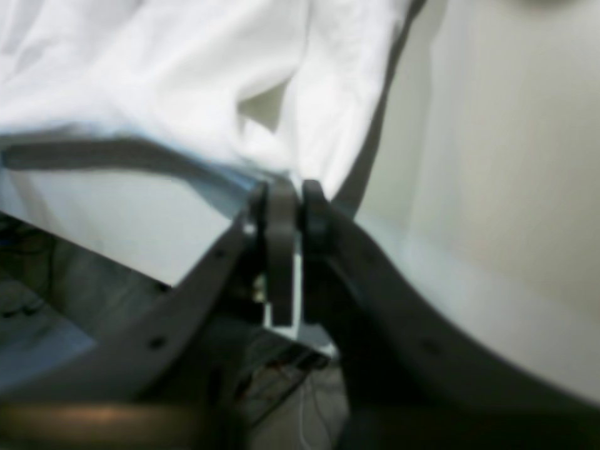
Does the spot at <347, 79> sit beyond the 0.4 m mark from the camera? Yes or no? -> no
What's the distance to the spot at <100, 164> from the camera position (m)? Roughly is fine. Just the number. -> 0.33
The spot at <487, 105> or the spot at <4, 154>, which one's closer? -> spot at <487, 105>
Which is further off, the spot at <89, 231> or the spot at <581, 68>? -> spot at <89, 231>
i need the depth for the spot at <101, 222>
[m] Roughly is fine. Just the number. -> 0.34
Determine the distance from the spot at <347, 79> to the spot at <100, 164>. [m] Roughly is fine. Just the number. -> 0.27
